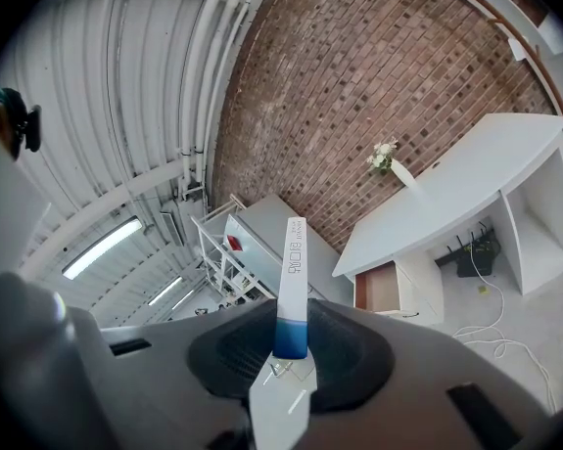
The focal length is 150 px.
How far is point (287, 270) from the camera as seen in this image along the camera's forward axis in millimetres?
125

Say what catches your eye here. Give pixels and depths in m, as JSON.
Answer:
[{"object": "box", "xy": [288, 288], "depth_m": 0.113}]

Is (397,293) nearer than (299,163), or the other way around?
(397,293)

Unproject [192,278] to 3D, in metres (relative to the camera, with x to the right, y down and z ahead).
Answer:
(-3.718, 2.176, 5.525)

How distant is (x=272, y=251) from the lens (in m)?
1.099

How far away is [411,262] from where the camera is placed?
61.9cm

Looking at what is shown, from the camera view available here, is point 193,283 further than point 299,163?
Yes

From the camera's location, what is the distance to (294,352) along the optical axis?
8.8 cm

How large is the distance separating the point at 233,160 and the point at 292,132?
0.910 meters

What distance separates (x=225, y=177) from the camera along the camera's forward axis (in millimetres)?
2002

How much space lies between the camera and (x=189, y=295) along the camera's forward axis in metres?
5.628

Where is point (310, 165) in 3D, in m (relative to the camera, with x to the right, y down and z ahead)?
(0.239, -0.495, 1.177)

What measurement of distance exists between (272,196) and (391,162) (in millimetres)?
1032

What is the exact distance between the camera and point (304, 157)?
3.842ft

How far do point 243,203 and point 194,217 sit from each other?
0.685 meters

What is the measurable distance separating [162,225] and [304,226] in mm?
3311

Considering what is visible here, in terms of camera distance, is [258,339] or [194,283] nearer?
[258,339]

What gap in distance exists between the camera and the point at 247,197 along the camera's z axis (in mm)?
1915
